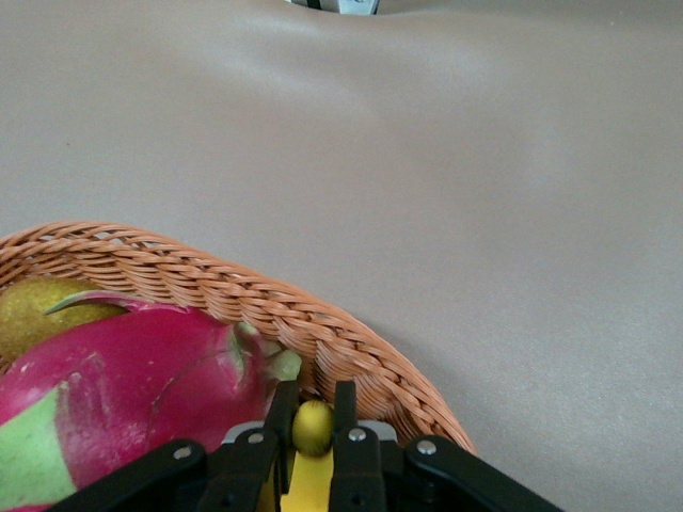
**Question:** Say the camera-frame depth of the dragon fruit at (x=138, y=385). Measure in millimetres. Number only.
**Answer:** 147

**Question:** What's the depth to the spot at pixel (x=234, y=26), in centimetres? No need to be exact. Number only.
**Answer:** 32

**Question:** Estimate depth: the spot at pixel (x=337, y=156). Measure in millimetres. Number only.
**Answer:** 279

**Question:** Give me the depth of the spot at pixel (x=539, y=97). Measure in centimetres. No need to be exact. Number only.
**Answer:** 27

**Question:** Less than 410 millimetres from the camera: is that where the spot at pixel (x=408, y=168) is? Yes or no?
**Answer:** Yes.

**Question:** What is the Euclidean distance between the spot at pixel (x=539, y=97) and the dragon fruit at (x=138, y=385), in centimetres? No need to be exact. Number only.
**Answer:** 28

